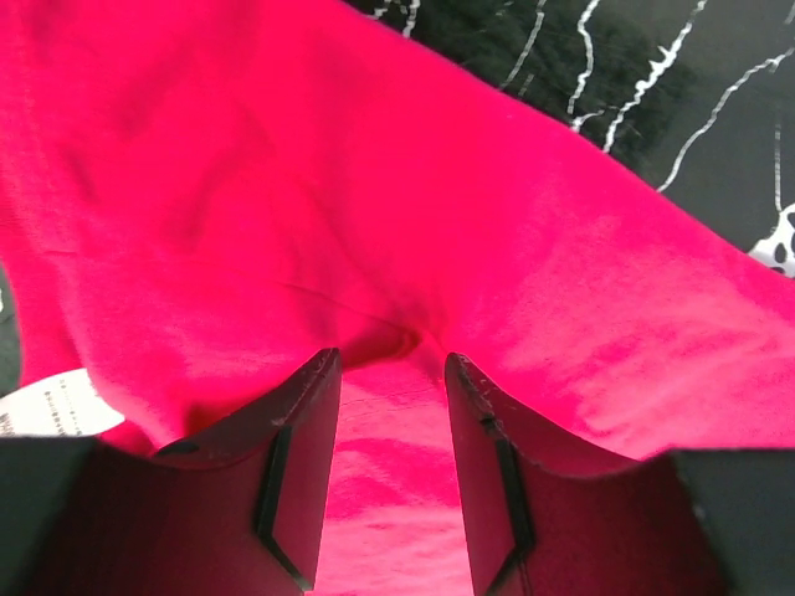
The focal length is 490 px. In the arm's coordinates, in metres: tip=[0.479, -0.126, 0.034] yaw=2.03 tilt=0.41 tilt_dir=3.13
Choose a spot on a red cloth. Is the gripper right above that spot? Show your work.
Red cloth: pixel (250, 185)
Where the gripper would land: (386, 344)
Offset right in the picture ≈ -0.036 m
Offset up in the picture ≈ 0.054 m
Picture right, in the arm's axes = (cos(yaw), sin(yaw)) = (cos(2.03), sin(2.03)) = (-0.443, 0.896)
Picture up, in the arm's axes = (-sin(yaw), cos(yaw)) = (-0.896, -0.443)
Move = offset right × picture right + offset up × picture up = -0.036 × (-0.443, 0.896) + 0.054 × (-0.896, -0.443) = (-0.032, -0.056) m
Goal = tip + move = (0.479, -0.126) + (-0.032, -0.056) = (0.447, -0.182) m
Length of the move = √((-0.032)² + (-0.056)²) = 0.064 m
Lined up (within 0.02 m)? 0.064 ≥ 0.02, so no
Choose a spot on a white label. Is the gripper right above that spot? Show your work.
White label: pixel (59, 406)
Where the gripper would land: (386, 344)
Offset right in the picture ≈ -0.098 m
Offset up in the picture ≈ -0.006 m
Picture right, in the arm's axes = (cos(yaw), sin(yaw)) = (cos(2.03), sin(2.03)) = (-0.443, 0.896)
Picture up, in the arm's axes = (-sin(yaw), cos(yaw)) = (-0.896, -0.443)
Move = offset right × picture right + offset up × picture up = -0.098 × (-0.443, 0.896) + (-0.006) × (-0.896, -0.443) = (0.049, -0.085) m
Goal = tip + move = (0.479, -0.126) + (0.049, -0.085) = (0.528, -0.211) m
Length of the move = √(0.049² + (-0.085)²) = 0.098 m
Lined up (within 0.02 m)? 0.098 ≥ 0.02, so no
